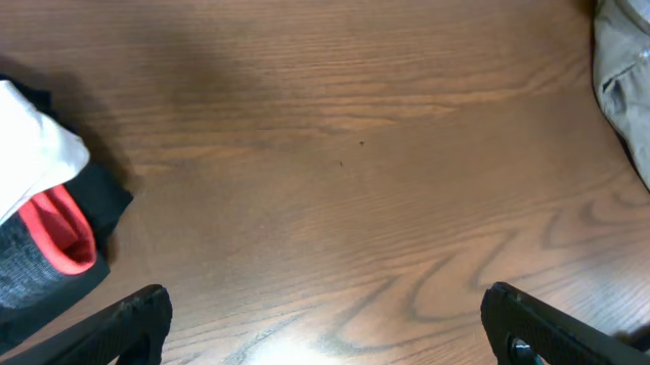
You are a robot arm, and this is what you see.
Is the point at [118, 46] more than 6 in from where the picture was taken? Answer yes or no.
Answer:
Yes.
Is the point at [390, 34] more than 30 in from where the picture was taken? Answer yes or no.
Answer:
No.
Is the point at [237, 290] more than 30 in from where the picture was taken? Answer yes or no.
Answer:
No.
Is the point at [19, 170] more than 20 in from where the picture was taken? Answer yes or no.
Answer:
No.
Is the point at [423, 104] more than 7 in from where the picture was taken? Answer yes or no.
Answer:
Yes.
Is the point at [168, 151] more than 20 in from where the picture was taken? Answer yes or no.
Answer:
No.
